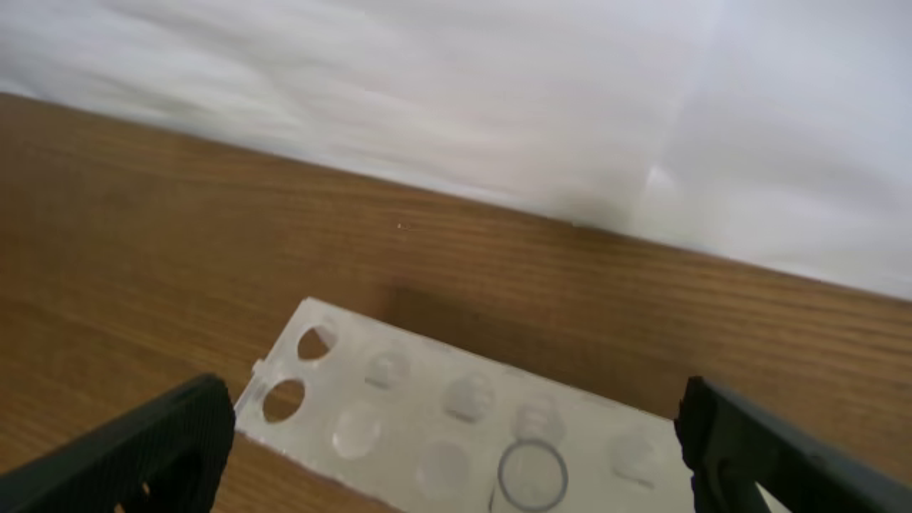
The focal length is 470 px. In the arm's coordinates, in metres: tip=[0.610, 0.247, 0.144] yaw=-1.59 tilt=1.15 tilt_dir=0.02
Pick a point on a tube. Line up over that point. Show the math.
Tube: at (530, 475)
Where the gripper would land: (469, 475)
Gap right in the image ≈ 0.019 m
Gap up in the image ≈ 0.000 m
Image right, in the arm's axes = (cos(yaw), sin(yaw)) = (cos(-1.59), sin(-1.59)) = (-0.019, -1.000)
Image up, in the arm's axes = (-sin(yaw), cos(yaw)) = (1.000, -0.019)
Move = gap right × image right + gap up × image up = 0.019 × (-0.019, -1.000) + 0.000 × (1.000, -0.019) = (0.000, -0.019) m
Target = tip + move = (0.610, 0.247) + (0.000, -0.019) = (0.610, 0.228) m
Distance to move = √(0.000² + (-0.019)²) = 0.019 m
Lined up before moving (within 0.02 m)? 0.019 < 0.02, so yes
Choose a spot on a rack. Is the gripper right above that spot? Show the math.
Rack: at (385, 406)
Where the gripper would land: (469, 475)
Gap right in the image ≈ -0.029 m
Gap up in the image ≈ 0.021 m
Image right, in the arm's axes = (cos(yaw), sin(yaw)) = (cos(-1.59), sin(-1.59)) = (-0.019, -1.000)
Image up, in the arm's axes = (-sin(yaw), cos(yaw)) = (1.000, -0.019)
Move = gap right × image right + gap up × image up = -0.029 × (-0.019, -1.000) + 0.021 × (1.000, -0.019) = (0.022, 0.029) m
Target = tip + move = (0.610, 0.247) + (0.022, 0.029) = (0.632, 0.276) m
Distance to move = √(0.022² + 0.029²) = 0.036 m
Lined up (within 0.02 m)? 0.036 ≥ 0.02, so no
